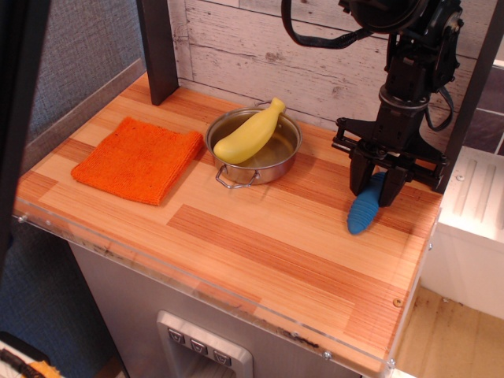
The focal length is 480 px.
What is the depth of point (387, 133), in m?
0.408
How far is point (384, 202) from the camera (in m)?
0.448
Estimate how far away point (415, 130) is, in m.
0.424
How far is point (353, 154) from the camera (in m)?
0.436
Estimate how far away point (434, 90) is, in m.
0.372
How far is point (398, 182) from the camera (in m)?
0.425
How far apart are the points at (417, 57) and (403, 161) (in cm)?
9.3
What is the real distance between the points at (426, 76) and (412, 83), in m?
0.011
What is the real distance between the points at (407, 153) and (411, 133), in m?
0.019
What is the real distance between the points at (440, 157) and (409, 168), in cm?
2.7
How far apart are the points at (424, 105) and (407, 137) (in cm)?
3.3
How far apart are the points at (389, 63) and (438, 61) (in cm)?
4.6
